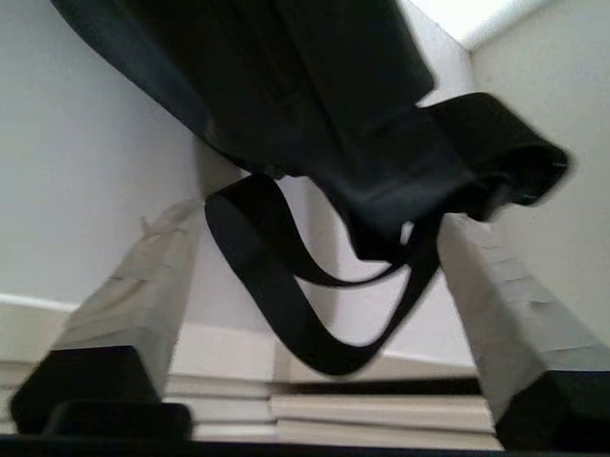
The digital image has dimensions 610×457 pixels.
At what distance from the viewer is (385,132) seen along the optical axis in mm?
128

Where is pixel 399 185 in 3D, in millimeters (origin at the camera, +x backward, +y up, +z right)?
(-132, 13, 29)

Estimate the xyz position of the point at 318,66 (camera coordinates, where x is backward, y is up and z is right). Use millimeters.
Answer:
(-119, 46, 4)

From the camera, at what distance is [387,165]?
130mm

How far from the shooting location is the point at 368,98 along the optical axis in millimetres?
124

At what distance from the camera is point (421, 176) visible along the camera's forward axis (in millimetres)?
131

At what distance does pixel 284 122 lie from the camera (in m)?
0.127

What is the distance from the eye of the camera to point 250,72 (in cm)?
12.1

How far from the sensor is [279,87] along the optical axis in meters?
0.123

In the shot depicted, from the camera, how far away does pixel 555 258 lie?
477 millimetres

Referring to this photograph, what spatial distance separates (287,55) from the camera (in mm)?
120

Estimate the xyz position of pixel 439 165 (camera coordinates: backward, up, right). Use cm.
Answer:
(-13.0, 1.9, 4.1)
